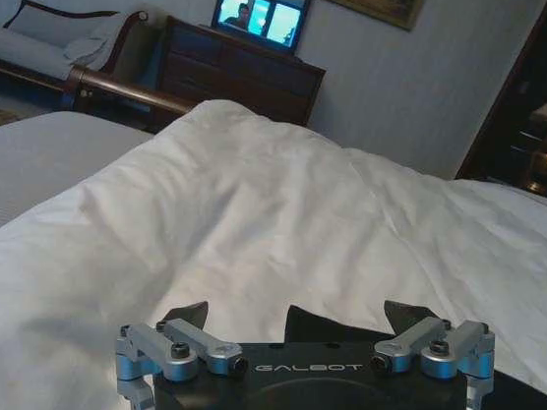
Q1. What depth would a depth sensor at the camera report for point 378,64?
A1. Approx. 10.7 ft.

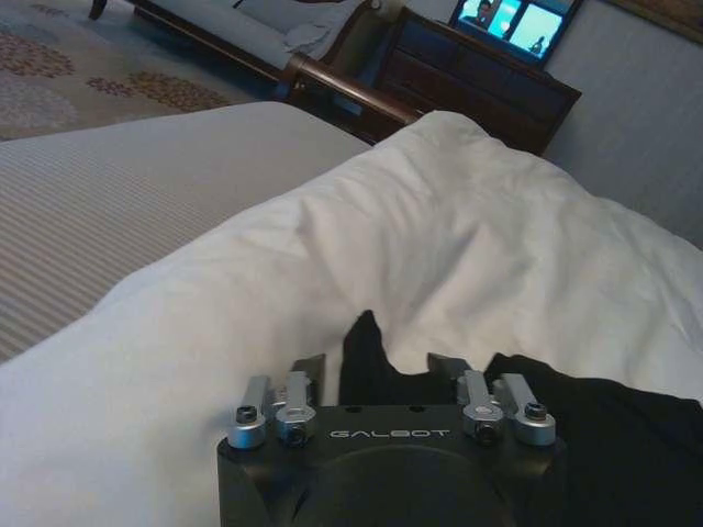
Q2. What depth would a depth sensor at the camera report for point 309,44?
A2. Approx. 8.4 ft.

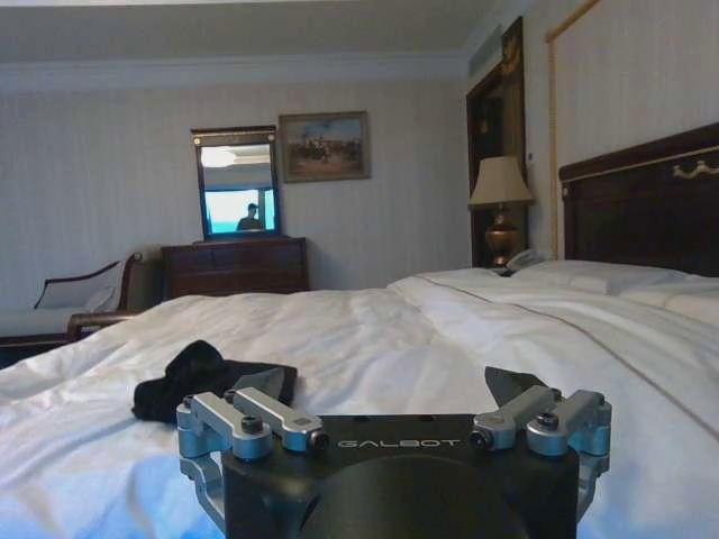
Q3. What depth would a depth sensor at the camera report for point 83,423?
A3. Approx. 2.3 ft.

